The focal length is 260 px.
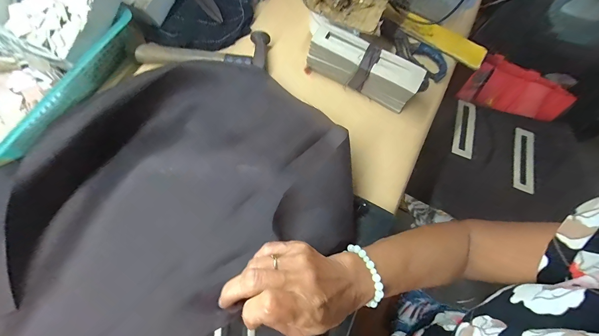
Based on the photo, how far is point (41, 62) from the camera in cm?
33.8

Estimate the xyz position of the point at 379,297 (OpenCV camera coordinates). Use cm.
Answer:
(7.5, 12.2, 24.7)

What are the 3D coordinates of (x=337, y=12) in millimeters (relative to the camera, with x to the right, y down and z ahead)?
(52, -212, 357)

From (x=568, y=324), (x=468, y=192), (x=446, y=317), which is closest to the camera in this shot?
(x=568, y=324)

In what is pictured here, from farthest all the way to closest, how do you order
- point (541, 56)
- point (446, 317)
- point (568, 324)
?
point (541, 56), point (446, 317), point (568, 324)

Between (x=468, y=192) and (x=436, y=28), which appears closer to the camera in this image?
(x=436, y=28)

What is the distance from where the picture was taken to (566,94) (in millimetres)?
612

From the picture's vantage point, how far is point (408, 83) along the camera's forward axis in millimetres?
342

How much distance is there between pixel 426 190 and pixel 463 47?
30.0 centimetres

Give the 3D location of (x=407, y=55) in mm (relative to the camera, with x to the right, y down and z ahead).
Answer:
(175, -181, 422)

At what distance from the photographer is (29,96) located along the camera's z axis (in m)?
0.323

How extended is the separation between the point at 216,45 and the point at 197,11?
2.55 inches

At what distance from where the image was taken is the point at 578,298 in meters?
0.185

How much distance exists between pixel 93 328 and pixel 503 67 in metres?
0.899

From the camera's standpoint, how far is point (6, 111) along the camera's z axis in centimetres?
32.1

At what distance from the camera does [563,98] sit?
62.0 centimetres

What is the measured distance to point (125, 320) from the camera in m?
0.257

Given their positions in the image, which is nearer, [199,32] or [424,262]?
[424,262]

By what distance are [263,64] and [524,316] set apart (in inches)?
15.41

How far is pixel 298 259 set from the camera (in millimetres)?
209

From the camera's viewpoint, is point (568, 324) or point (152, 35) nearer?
point (568, 324)

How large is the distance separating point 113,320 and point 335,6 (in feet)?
1.462

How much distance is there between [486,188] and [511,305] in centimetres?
38.9
